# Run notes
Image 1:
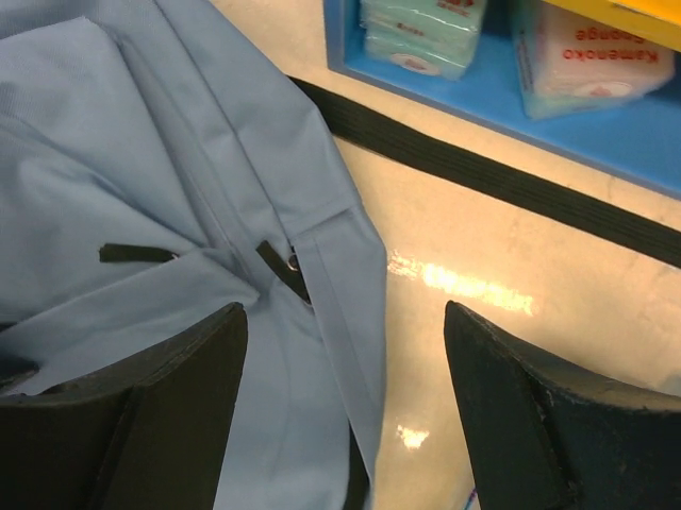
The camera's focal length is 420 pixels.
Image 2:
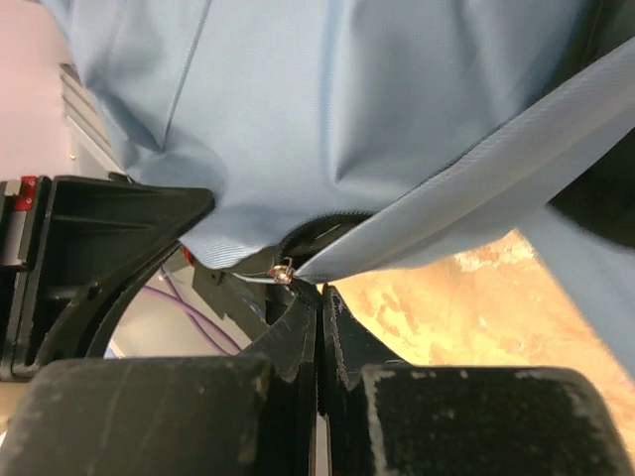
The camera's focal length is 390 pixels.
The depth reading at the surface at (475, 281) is 10.6 inches.
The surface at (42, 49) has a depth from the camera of 20.8 inches.
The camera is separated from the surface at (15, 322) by 7.0 inches.
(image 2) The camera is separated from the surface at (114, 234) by 8.3 inches.
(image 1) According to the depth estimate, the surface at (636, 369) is 11.7 inches from the camera.
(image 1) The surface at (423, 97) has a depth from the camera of 11.5 inches.
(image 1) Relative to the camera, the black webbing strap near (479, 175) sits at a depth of 11.8 inches.
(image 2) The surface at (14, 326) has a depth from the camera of 6.9 inches.
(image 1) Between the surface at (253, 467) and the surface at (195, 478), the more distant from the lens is the surface at (253, 467).
